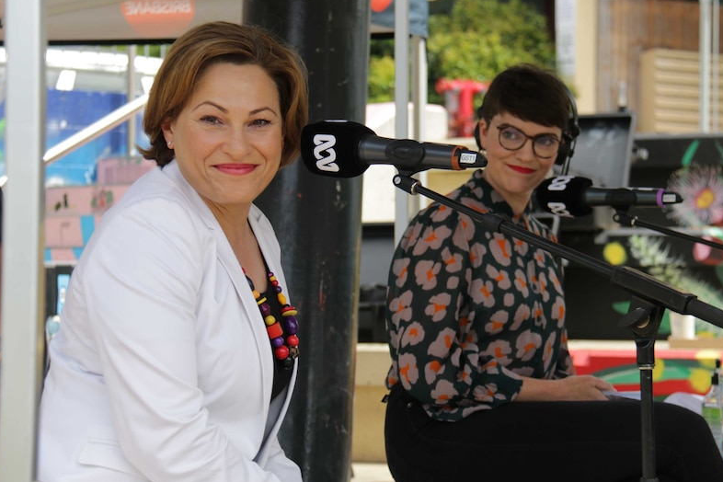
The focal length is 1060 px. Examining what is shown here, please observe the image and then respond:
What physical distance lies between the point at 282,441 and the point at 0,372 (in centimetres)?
167

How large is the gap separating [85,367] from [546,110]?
1.45 meters

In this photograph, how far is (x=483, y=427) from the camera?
233cm

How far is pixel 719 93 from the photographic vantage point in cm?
974

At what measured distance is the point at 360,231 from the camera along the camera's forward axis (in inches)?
130

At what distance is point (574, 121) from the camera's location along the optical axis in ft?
9.16

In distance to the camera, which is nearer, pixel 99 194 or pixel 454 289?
pixel 454 289

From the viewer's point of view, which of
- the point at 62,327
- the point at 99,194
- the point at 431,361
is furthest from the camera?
the point at 99,194

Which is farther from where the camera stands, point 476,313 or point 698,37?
point 698,37

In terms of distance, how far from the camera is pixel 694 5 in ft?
36.7

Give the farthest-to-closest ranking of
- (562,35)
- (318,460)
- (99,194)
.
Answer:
(562,35) > (99,194) > (318,460)

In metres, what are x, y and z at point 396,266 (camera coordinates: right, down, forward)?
(0.08, 0.06, 2.51)

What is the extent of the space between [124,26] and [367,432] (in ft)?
7.67

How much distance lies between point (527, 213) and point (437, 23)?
9037 millimetres

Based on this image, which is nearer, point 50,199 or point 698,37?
point 50,199

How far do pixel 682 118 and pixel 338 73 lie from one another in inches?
313

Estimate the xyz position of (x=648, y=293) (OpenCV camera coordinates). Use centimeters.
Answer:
(47, 9, 172)

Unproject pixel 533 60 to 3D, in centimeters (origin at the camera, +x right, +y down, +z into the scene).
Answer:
(180, -190, 1112)

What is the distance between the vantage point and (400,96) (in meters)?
3.06

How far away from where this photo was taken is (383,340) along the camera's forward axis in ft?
18.7

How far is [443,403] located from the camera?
2353 millimetres

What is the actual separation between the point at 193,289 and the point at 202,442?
0.24 metres

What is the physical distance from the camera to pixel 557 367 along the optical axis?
2796 millimetres
